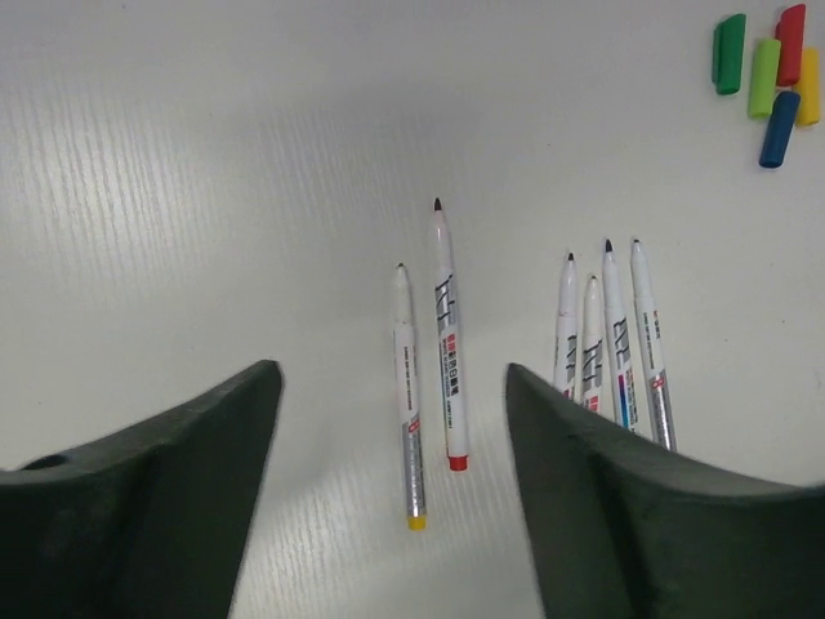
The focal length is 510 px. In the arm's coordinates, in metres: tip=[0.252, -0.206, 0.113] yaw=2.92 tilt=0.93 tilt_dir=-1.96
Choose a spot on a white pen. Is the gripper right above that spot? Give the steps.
White pen: pixel (445, 277)
Where the gripper would land: (373, 359)
Gap right in the picture ≈ 0.035 m
Gap up in the picture ≈ 0.040 m
Picture right, in the arm's axes = (cos(yaw), sin(yaw)) = (cos(2.92), sin(2.92)) = (-0.976, 0.220)
Picture up, in the arm's axes = (-sin(yaw), cos(yaw)) = (-0.220, -0.976)
Move = gap right · picture right + gap up · picture up = 0.035 · (-0.976, 0.220) + 0.040 · (-0.220, -0.976) = (-0.043, -0.031) m
New position = tip + move = (0.252, -0.206) + (-0.043, -0.031) = (0.209, -0.237) m
Distance to move = √((-0.043)² + (-0.031)²) = 0.053 m
Lined up (within 0.02 m)? 0.053 ≥ 0.02, so no
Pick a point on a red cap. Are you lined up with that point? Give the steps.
Red cap: pixel (456, 463)
Where the gripper would land: (373, 359)
Gap right in the picture ≈ 0.041 m
Gap up in the picture ≈ -0.052 m
Picture right, in the arm's axes = (cos(yaw), sin(yaw)) = (cos(2.92), sin(2.92)) = (-0.976, 0.220)
Picture up, in the arm's axes = (-sin(yaw), cos(yaw)) = (-0.220, -0.976)
Move = gap right · picture right + gap up · picture up = 0.041 · (-0.976, 0.220) + (-0.052) · (-0.220, -0.976) = (-0.029, 0.060) m
New position = tip + move = (0.252, -0.206) + (-0.029, 0.060) = (0.223, -0.146) m
Distance to move = √((-0.029)² + 0.060²) = 0.067 m
Lined up (within 0.02 m)? 0.067 ≥ 0.02, so no
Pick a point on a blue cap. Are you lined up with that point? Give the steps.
Blue cap: pixel (780, 125)
Where the gripper would land: (373, 359)
Gap right in the picture ≈ 0.230 m
Gap up in the picture ≈ 0.129 m
Picture right, in the arm's axes = (cos(yaw), sin(yaw)) = (cos(2.92), sin(2.92)) = (-0.976, 0.220)
Picture up, in the arm's axes = (-sin(yaw), cos(yaw)) = (-0.220, -0.976)
Move = gap right · picture right + gap up · picture up = 0.230 · (-0.976, 0.220) + 0.129 · (-0.220, -0.976) = (-0.253, -0.075) m
New position = tip + move = (0.252, -0.206) + (-0.253, -0.075) = (-0.001, -0.281) m
Distance to move = √((-0.253)² + (-0.075)²) = 0.264 m
Lined up (within 0.02 m)? 0.264 ≥ 0.02, so no
